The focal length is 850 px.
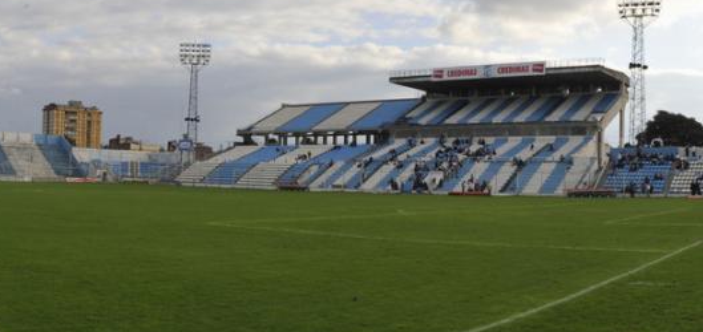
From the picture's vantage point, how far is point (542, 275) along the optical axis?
13541 millimetres

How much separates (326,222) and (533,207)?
18049mm

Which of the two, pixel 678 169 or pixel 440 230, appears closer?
pixel 440 230

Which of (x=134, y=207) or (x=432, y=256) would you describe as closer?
(x=432, y=256)

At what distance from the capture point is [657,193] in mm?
66641

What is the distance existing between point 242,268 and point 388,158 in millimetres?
66529

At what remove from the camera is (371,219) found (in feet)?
95.7

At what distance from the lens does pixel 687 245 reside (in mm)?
19602

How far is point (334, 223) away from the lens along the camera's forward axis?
2660cm

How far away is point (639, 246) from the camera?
1923 centimetres

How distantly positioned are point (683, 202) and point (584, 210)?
15535 millimetres

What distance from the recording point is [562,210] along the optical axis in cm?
3922

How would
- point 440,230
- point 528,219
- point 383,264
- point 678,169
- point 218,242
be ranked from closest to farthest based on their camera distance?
point 383,264 → point 218,242 → point 440,230 → point 528,219 → point 678,169

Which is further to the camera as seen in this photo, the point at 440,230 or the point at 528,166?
the point at 528,166

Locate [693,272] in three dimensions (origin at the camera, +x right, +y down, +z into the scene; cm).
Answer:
(529, 166, 1380)

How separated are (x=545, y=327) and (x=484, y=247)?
32.2 feet

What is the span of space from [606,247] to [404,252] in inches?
185

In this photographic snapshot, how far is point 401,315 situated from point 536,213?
89.7ft

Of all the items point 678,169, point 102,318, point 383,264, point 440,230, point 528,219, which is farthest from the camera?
point 678,169

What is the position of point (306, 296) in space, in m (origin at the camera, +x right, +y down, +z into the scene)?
(-0.59, 1.67, 10.86)

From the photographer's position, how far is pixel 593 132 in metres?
77.1

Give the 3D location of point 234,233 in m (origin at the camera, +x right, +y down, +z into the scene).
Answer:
(-3.04, 1.74, 21.77)

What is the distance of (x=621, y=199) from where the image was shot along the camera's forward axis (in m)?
56.8
